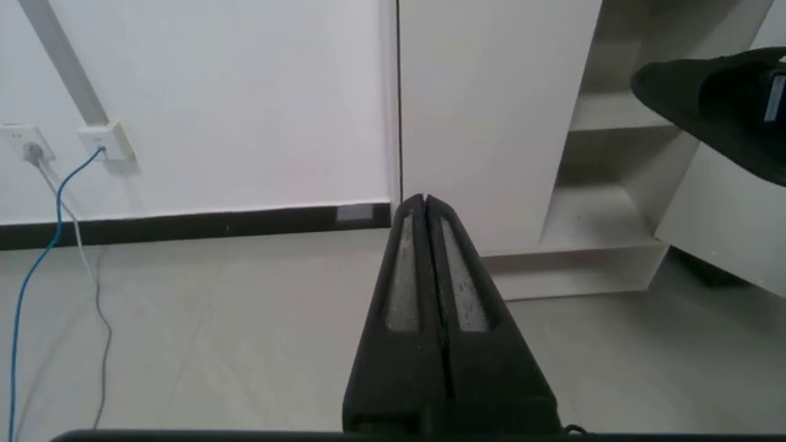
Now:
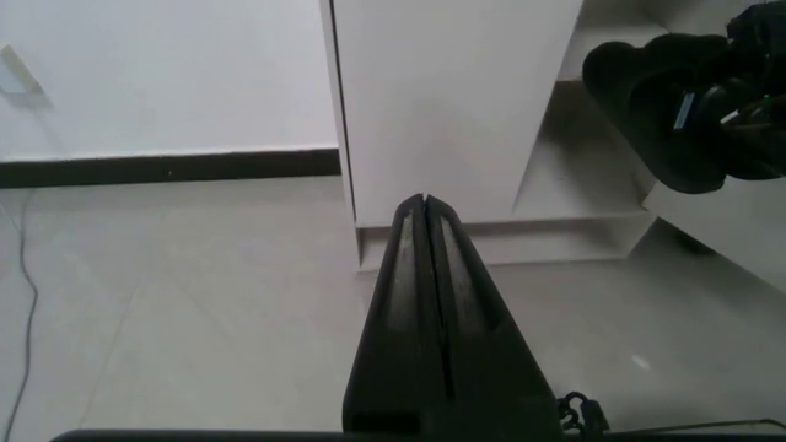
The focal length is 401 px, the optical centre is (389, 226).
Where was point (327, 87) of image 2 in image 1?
[371, 149]
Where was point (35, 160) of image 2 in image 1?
[115, 218]
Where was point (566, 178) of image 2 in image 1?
[583, 217]
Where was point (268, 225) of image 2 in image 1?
[317, 270]
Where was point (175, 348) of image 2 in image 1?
[238, 379]
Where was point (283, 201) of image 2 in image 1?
[329, 250]
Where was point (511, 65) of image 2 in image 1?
[534, 115]
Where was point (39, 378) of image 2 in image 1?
[114, 409]
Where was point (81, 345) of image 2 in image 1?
[152, 378]
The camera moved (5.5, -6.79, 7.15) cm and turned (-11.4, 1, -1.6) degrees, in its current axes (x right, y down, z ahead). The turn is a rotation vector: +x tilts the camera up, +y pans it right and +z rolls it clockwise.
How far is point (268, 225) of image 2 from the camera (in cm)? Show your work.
Same point in image 1: (317, 270)
Lens distortion: small
Corrected for the turn = (317, 270) rotated by (11.4, -1, 1.6) degrees = (310, 188)
Parallax in x = 310 - 268 = 42 px
Pixels from centre = 310 - 389 = -79 px
Depth = (focal length × move right - pixels from centre × move ahead) / parallax = (401 × 5.5 - (-79) × 7.15) / 42 = (2205.5 - (-564.85)) / 42 = 2770.35 / 42 = 66.0 cm
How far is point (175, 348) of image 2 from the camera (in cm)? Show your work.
Same point in image 1: (238, 379)
Lens distortion: small
Corrected for the turn = (238, 379) rotated by (11.4, -1, 1.6) degrees = (235, 290)
Parallax in x = 235 - 175 = 60 px
Pixels from centre = 235 - 389 = -154 px
Depth = (focal length × move right - pixels from centre × move ahead) / parallax = (401 × 5.5 - (-154) × 7.15) / 60 = (2205.5 - (-1101.1)) / 60 = 3306.6 / 60 = 55.1 cm
